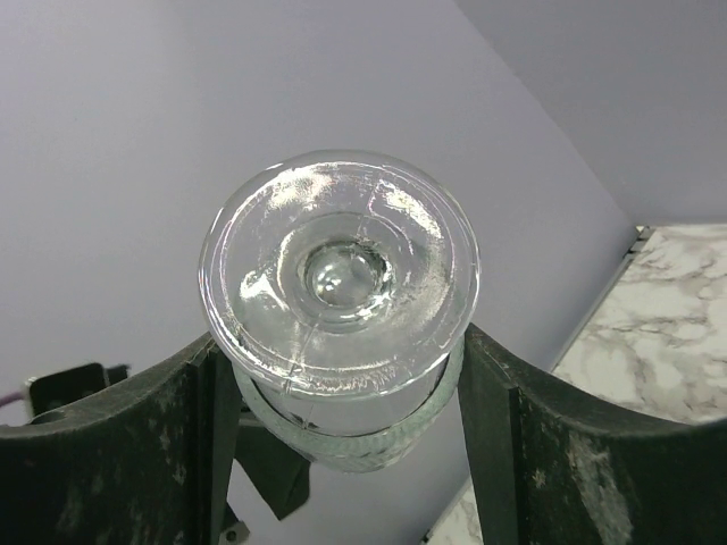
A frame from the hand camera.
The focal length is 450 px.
Q: What's the depth of the spot at <3, 254> in this frame? Use millimetres. Just the number.
A: 503
Q: Quick one: depth of the spot at <598, 261>? Use millimetres. Just the number.
A: 804
Q: From the camera, how far is the spot at <77, 355>? Use millimetres. Just the number.
A: 539
